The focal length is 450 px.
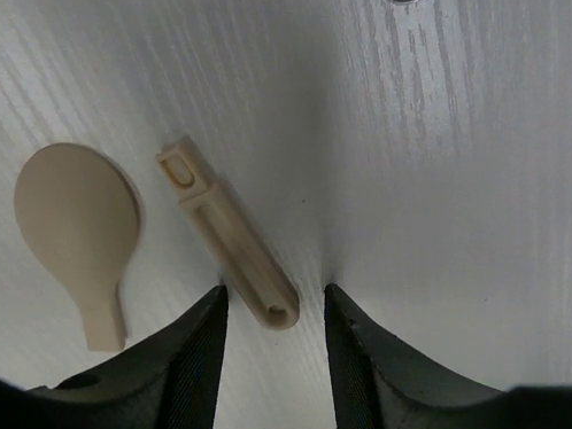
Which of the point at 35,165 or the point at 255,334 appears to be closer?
the point at 35,165

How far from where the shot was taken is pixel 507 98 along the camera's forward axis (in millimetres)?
115

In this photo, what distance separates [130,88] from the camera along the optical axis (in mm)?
112

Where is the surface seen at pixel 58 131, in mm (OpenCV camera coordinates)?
(-60, -22, 117)

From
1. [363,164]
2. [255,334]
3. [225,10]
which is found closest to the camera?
[225,10]

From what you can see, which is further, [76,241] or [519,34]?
[76,241]

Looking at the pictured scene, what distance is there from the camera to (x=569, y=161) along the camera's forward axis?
124 mm

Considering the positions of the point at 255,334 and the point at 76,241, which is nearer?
the point at 76,241

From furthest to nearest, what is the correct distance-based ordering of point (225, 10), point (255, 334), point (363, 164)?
point (255, 334) → point (363, 164) → point (225, 10)

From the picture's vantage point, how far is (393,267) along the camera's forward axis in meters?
0.14

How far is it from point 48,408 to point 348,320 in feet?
0.26

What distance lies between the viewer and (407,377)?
0.08m

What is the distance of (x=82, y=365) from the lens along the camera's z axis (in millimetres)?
166

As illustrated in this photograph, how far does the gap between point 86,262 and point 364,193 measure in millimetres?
87

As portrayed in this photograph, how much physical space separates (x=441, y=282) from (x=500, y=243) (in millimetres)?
22

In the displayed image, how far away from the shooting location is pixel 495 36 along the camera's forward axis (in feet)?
0.35

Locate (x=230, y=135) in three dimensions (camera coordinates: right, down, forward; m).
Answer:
(-0.015, -0.021, 0.119)

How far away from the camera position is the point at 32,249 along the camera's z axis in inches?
5.36

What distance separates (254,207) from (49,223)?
0.06 m

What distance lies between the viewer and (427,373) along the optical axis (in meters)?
0.08

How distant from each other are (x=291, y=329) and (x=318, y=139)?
0.07 metres

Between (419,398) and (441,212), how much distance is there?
81 millimetres

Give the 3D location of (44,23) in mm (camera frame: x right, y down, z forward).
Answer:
(-56, -44, 104)
